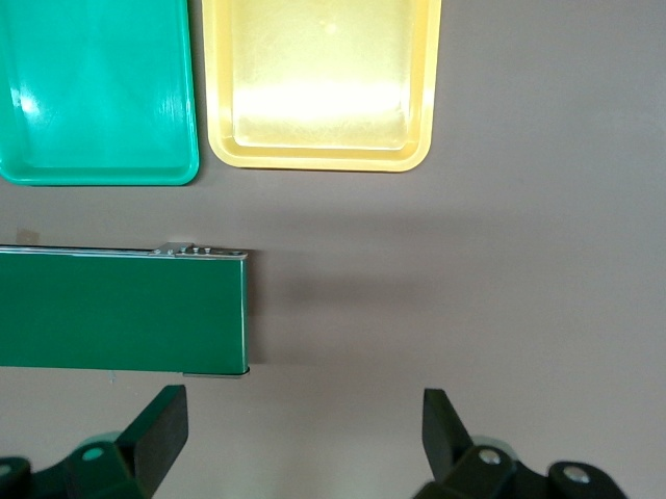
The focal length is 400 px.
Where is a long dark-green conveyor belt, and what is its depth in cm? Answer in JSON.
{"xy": [120, 313], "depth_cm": 48.5}
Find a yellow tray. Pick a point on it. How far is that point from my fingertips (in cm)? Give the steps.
Where the fingertips would meet: at (308, 397), depth: about 16.4 cm
Yellow tray: at (324, 84), depth: about 48.6 cm
Ahead = object depth - fingertip depth = 48.6 - 16.4 = 32.2 cm
Right of the fingertips: about -0.3 cm
Down from the fingertips: about -26.1 cm
Total distance = sqrt(ahead^2 + right^2 + down^2) = sqrt(32.2^2 + (-0.3)^2 + (-26.1)^2) = 41.5 cm
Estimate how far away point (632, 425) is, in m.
0.592
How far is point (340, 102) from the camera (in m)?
0.490
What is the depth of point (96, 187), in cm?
51.9
